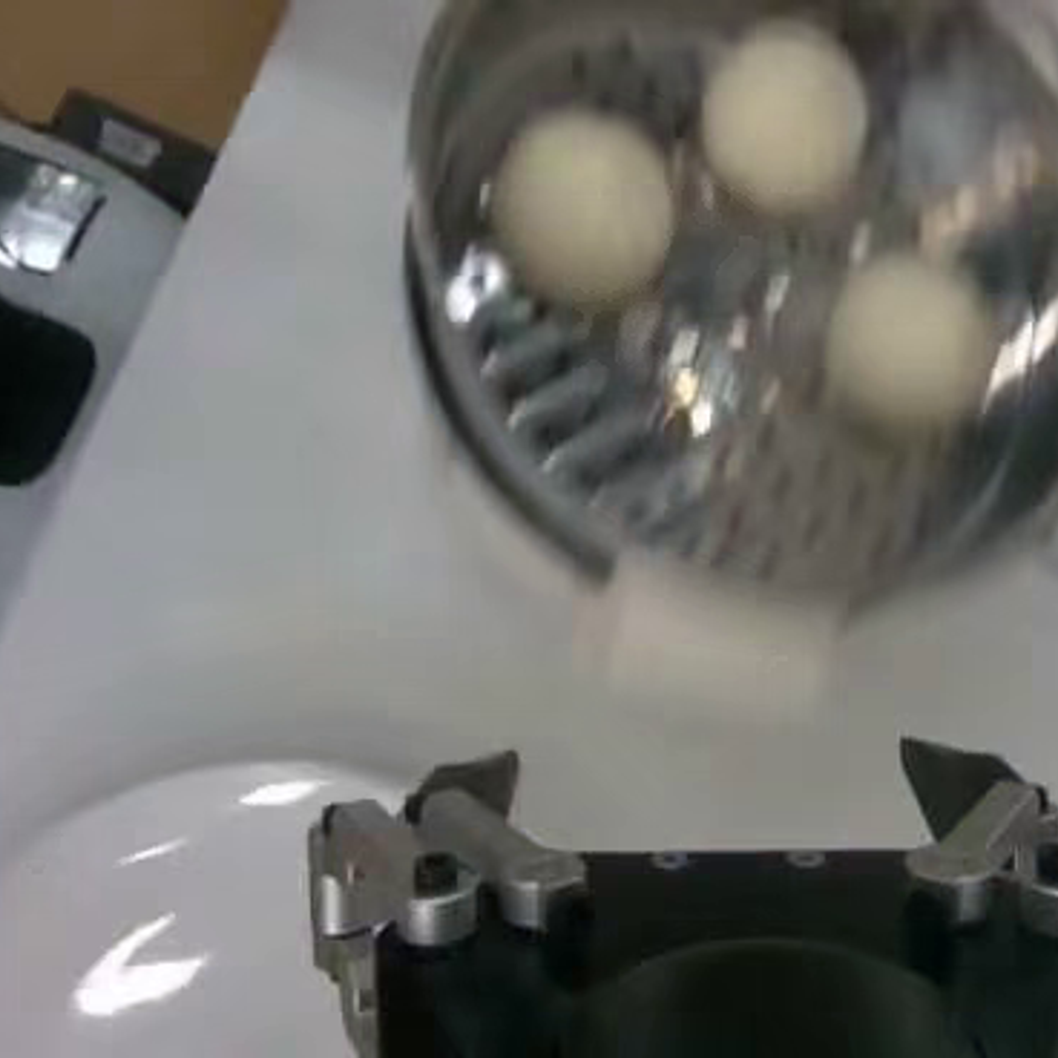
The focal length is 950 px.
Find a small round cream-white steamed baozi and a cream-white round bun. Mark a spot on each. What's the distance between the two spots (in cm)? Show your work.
Small round cream-white steamed baozi: pixel (909, 343), depth: about 39.8 cm
Cream-white round bun: pixel (585, 214), depth: about 35.9 cm
Gap across the image: about 13.9 cm
Depth gap = 39.8 - 35.9 = 3.9 cm
Straight-line distance = sqrt(gap across the image^2 + depth gap^2) = sqrt(13.9^2 + 3.9^2) = 14.4 cm
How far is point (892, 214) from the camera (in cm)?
43.8
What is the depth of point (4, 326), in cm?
88.1
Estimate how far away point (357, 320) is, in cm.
52.4
